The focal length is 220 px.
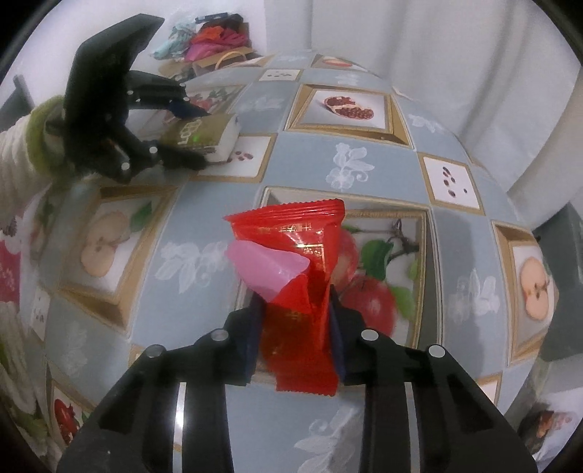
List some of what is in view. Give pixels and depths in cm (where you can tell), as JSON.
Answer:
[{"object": "gold pack", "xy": [215, 127]}, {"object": "crumpled red snack wrapper", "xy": [302, 233], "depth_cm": 10.7}, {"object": "pink scrap", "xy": [262, 266], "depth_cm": 10.6}]

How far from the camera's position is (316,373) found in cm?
9.4

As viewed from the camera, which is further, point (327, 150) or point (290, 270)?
point (327, 150)

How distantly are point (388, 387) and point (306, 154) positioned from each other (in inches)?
7.17

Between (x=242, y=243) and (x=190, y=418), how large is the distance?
0.085m

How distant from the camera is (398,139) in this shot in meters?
0.196

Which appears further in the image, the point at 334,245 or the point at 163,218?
the point at 163,218

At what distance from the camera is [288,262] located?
4.12 inches

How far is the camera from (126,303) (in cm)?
13.0

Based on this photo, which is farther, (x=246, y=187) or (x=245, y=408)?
(x=246, y=187)

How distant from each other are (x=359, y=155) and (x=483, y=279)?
0.149 metres

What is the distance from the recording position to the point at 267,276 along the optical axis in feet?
0.344

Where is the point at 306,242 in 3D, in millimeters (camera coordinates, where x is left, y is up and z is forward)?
(-6, -1, 106)

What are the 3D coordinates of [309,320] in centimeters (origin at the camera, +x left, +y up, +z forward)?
(-0.7, -3.8, 9.9)

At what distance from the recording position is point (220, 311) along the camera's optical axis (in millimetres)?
130

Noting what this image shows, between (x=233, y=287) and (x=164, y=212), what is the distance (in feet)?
0.309

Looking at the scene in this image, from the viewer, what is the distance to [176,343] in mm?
118

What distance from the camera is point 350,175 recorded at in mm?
173
